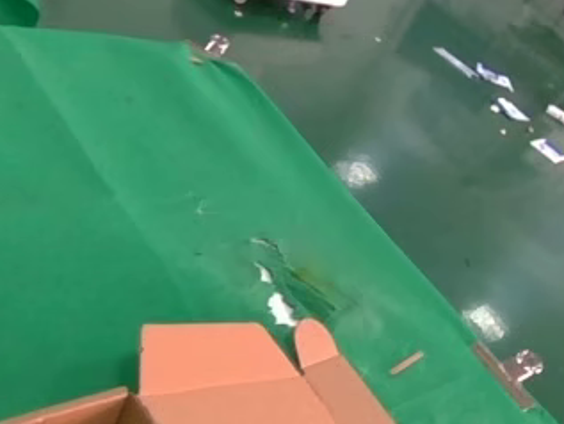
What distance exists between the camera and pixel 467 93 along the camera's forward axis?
11.445ft

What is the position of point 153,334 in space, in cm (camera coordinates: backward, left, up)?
(-44.7, 8.2, -7.8)

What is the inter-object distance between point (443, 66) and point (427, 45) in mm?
232

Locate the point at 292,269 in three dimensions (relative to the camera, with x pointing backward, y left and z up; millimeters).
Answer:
(-640, -9, -52)

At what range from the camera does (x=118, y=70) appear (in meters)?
0.766

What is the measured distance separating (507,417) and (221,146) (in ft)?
1.251

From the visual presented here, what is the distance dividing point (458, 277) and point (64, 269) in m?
1.877

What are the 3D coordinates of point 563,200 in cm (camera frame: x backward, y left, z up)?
(-305.1, -121.0, 5.1)

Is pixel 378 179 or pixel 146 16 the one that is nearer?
pixel 378 179

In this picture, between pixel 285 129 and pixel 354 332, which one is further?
pixel 285 129

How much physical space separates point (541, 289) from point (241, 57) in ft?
4.603

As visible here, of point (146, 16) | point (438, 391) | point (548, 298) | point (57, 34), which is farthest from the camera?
point (146, 16)

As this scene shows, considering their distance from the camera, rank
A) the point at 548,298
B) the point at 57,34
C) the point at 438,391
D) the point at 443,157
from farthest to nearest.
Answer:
the point at 443,157 > the point at 548,298 > the point at 57,34 > the point at 438,391

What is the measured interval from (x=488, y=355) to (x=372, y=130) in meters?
2.126

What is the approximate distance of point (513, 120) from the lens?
138.42 inches

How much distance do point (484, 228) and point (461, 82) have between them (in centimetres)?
125.6

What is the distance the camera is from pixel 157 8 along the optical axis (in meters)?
2.765

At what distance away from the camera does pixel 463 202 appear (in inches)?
103.73

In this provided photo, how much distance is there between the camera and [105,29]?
8.060 feet

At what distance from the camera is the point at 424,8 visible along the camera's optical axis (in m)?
4.333

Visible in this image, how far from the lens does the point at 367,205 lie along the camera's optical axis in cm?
231.1

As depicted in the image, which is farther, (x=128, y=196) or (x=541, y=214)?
(x=541, y=214)

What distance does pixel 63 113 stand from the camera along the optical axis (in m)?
0.662
